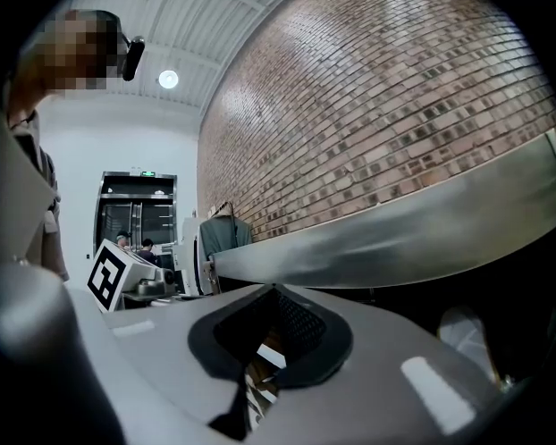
Between the point at (x=240, y=208) and the coat at (x=216, y=238), how far is it? Use cm. Roughly is fine. Leave out the unit. Answer: 49
How far from the camera would you say the coat at (x=216, y=238) is? Use cm. Roughly is fine. Leave out the unit. Answer: 98
Length of the straight line joining the point at (x=268, y=101) and the point at (x=284, y=138)? Use cm. Roughly is fine. Leave out the unit. Answer: 54
